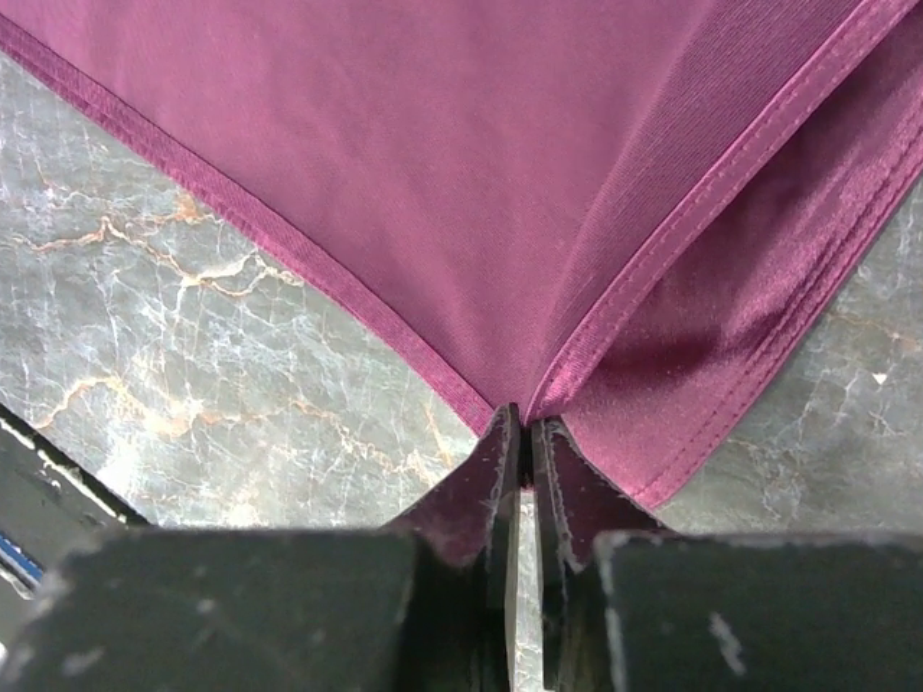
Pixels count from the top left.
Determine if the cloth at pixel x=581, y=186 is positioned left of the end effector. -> no
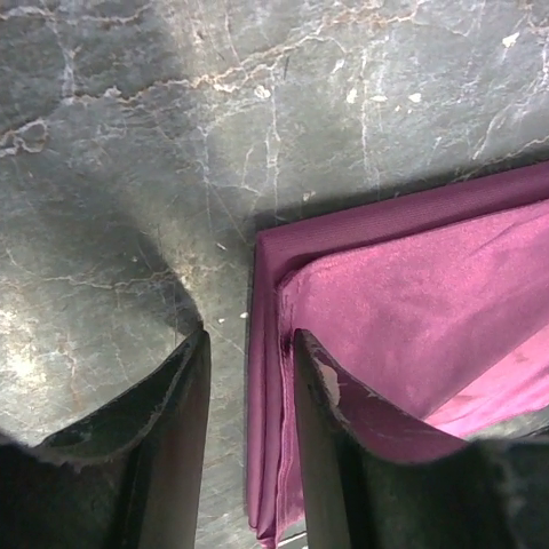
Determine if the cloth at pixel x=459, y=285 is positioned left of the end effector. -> no
